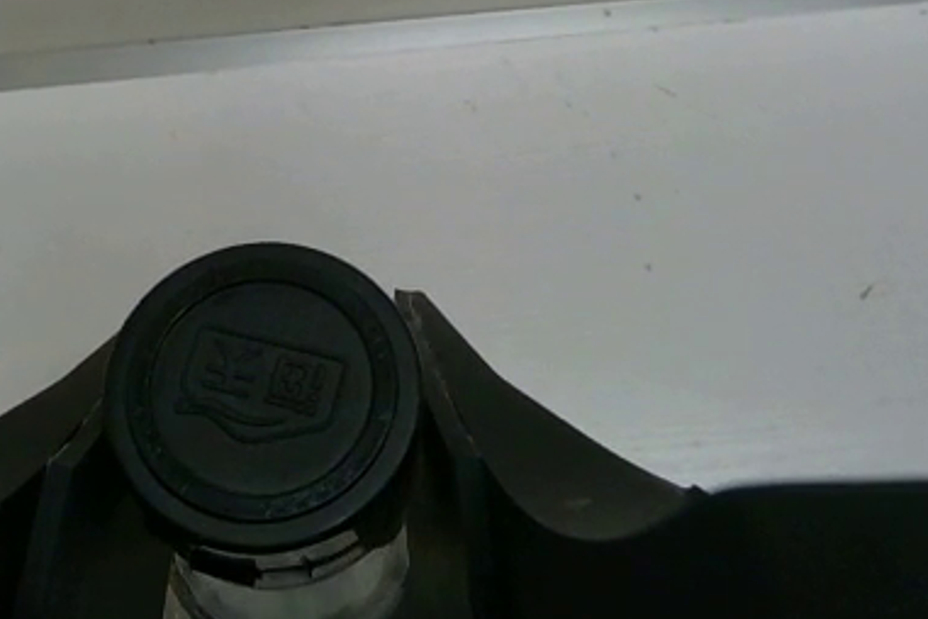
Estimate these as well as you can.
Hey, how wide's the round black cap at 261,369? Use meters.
Roughly 0.032m.
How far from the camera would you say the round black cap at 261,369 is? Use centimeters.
Roughly 9.8cm.
